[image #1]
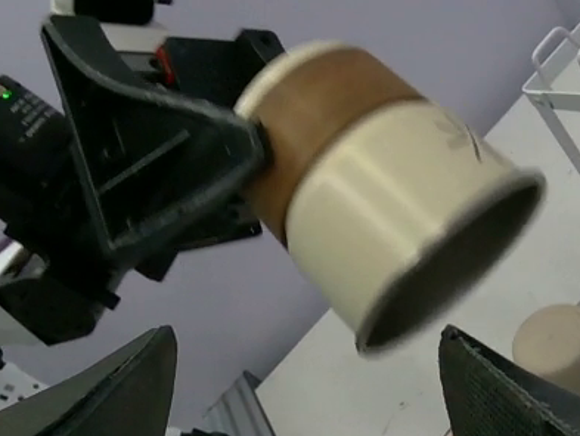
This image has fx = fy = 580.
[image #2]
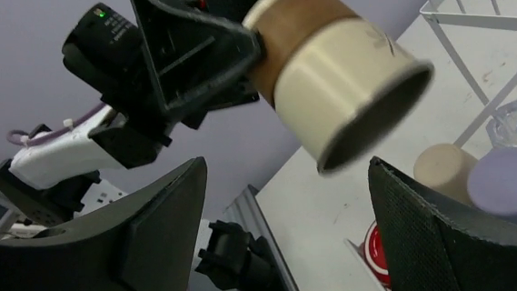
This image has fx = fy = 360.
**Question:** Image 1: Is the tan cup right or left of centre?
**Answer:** Right

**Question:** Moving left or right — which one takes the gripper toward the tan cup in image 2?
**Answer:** Right

